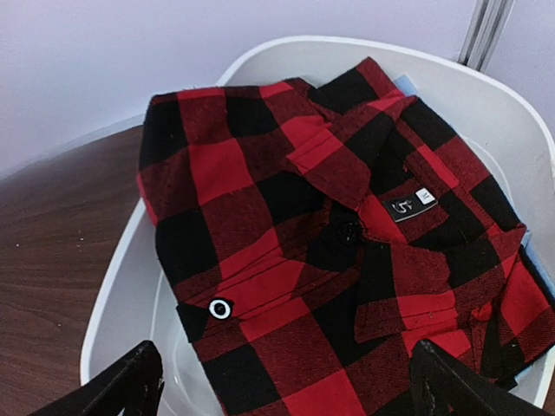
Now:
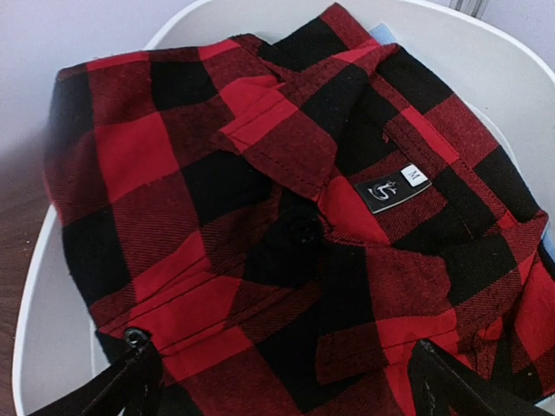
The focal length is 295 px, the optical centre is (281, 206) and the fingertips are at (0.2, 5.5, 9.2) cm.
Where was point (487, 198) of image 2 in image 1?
[479, 214]
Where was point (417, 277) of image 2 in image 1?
[426, 266]
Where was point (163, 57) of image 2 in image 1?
[234, 94]
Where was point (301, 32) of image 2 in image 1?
[341, 80]
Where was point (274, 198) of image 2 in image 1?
[325, 208]
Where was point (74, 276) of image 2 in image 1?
[161, 260]
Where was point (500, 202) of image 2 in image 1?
[489, 216]
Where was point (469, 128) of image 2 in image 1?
[467, 162]
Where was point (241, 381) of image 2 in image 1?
[299, 340]
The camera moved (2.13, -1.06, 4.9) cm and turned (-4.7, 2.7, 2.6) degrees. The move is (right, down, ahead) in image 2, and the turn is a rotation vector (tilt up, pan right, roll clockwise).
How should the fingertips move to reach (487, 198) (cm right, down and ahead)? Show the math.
Match in image 1: (479, 214)
Lens distortion: too large to triangulate
Depth by eye ≈ 11.9 cm
Right of the camera ≈ 10.0 cm
Down from the camera ≈ -0.4 cm
From the fingertips = (right, down, depth) − fingertips = (10.0, -0.4, 11.9) − (0.2, 5.5, 9.2) = (9.8, -5.9, 2.7) cm
Would closing now pinch that exact spot? no
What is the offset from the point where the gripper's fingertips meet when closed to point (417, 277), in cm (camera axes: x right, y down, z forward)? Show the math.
Match in image 1: (426, 266)
Lens distortion: large, but it mostly cancels out here
Without the rotation = (426, 266) rotated by (4.7, -2.7, -2.6) degrees = (409, 234)
Shift in y = 234 − 277 = -43 px
Pixels from centre = 234 − 206 = 28 px
Depth = (focal length × move down − pixels from centre × move ahead) / shift = (295 × (-1.06) − 28 × 4.9) / (-43) = (-312.7 − 137.2) / (-43) = -449.9 / (-43) = 10.5 cm
Right of the camera ≈ 5.3 cm
Down from the camera ≈ 2.8 cm
From the fingertips = (right, down, depth) − fingertips = (5.3, 2.8, 10.5) − (0.2, 5.5, 9.2) = (5.1, -2.7, 1.3) cm
Would closing now pinch that exact spot? no
